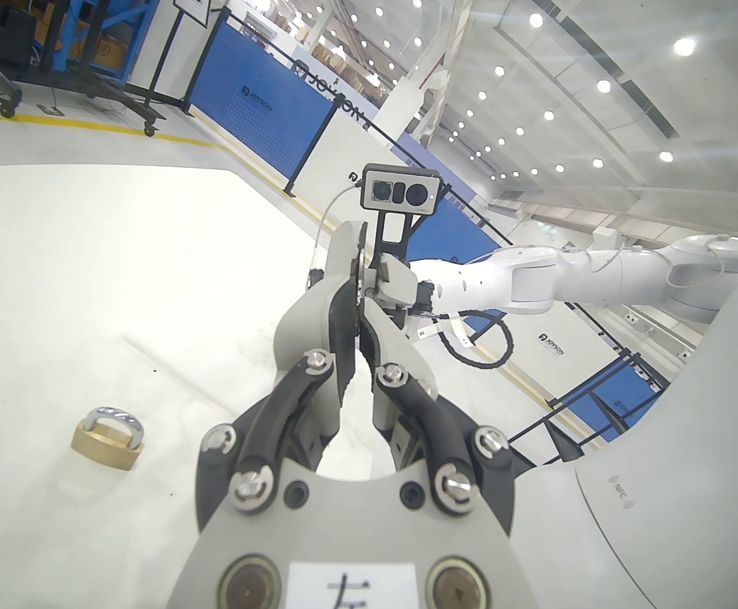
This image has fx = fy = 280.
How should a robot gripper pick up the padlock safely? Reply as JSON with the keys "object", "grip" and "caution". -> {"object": "padlock", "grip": "close the jaws firmly on opposite sides of the solid body", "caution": "the smooth metal may slip, so lift slowly"}
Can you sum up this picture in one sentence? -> A grey and black robot gripper reaches over a white surface with a brass padlock on it, with a white robot arm and blue and white partitions in a large bright hall behind.
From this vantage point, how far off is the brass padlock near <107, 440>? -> I'd say 0.18 metres.
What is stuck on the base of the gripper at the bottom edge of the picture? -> A white label with a handwritten black character is on the gripper's base.
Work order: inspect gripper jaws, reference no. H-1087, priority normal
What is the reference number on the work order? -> H-1087
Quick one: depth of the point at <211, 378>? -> About 0.30 metres from the camera.
